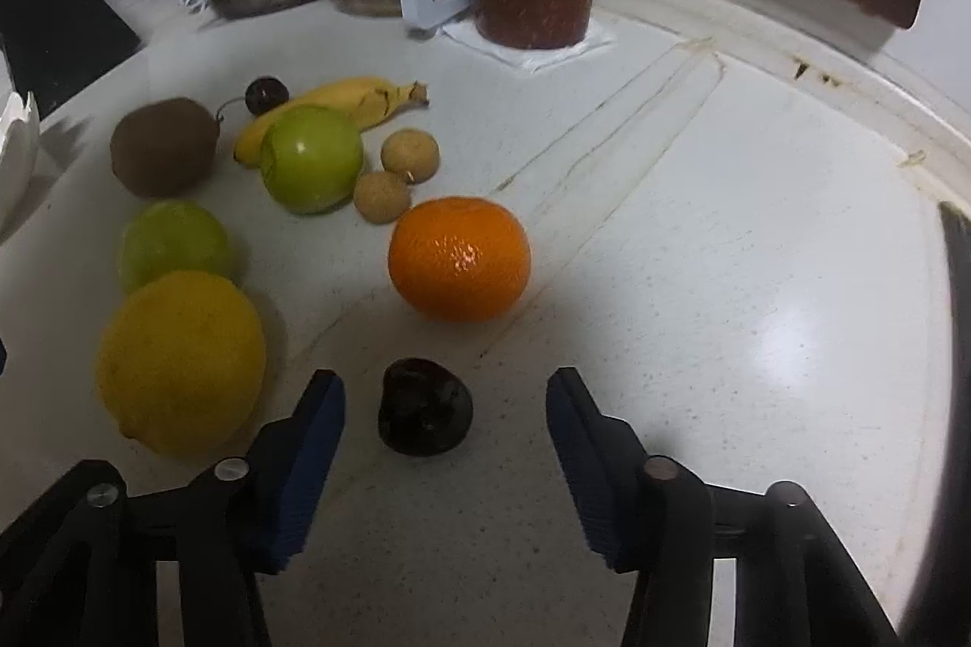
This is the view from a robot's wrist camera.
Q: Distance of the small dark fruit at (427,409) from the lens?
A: 12.6cm
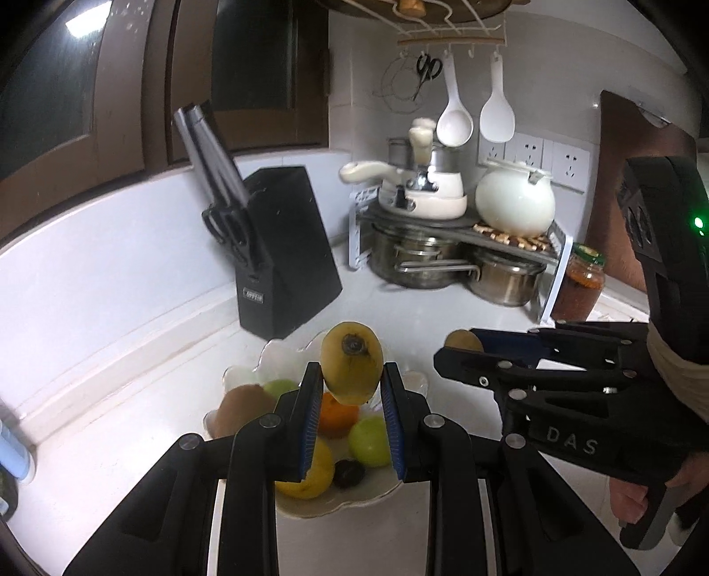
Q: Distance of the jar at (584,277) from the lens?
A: 33.2cm
